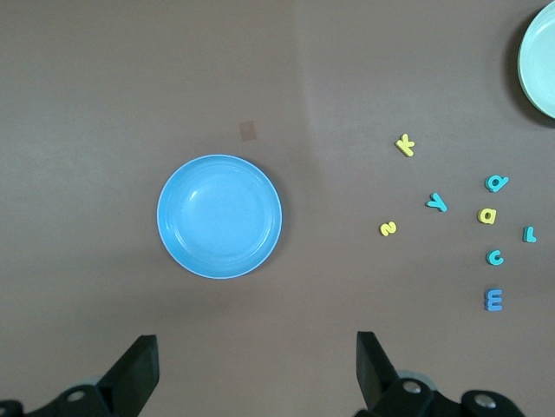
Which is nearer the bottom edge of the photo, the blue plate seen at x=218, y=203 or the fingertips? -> the fingertips
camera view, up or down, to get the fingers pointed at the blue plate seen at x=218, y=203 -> up
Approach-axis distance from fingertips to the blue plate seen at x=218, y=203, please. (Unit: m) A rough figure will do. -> 0.39
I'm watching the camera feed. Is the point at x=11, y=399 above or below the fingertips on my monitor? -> below
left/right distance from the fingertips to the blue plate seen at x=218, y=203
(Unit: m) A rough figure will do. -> 0.09 to the left
